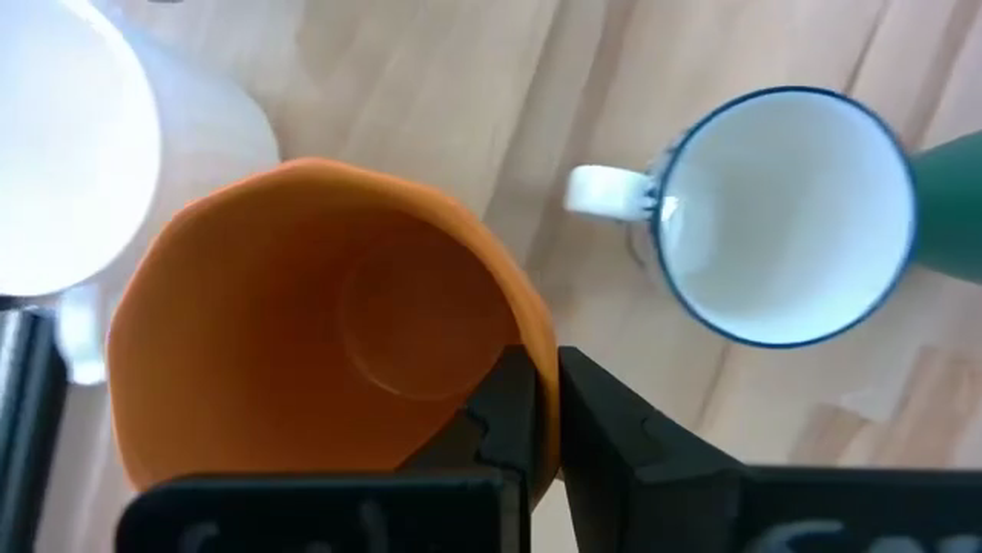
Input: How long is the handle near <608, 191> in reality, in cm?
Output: 3.1
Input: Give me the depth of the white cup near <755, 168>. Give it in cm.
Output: 17.1
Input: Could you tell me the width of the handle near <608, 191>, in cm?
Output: 1.6
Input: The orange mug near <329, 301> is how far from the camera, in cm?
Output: 15.6
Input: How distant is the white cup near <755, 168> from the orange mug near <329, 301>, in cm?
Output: 15.1
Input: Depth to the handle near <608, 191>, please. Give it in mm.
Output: 168
